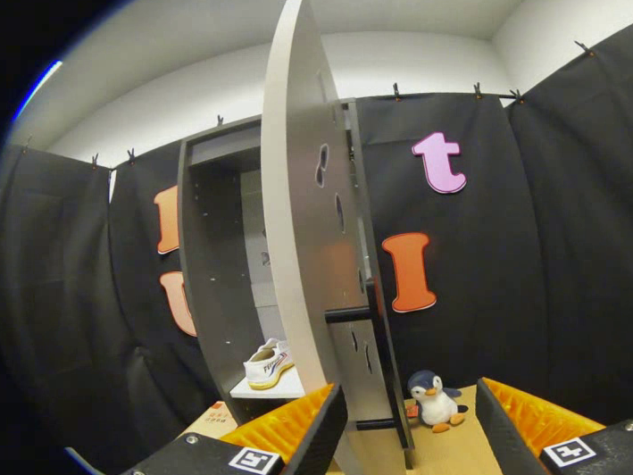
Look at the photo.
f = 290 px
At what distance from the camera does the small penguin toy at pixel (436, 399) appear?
65.2 centimeters.

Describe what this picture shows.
A robot gripper with orange finger pads faces an open grey cabinet holding white footwear, with a plush penguin beside it and large colourful letters on black curtains behind.

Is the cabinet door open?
Yes, the cabinet door is swung open.

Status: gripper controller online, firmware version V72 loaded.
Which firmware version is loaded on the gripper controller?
The gripper controller has firmware version V72 loaded.

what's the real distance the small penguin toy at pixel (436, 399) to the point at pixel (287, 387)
44.1 centimeters.

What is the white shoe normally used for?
Wearing on a foot.

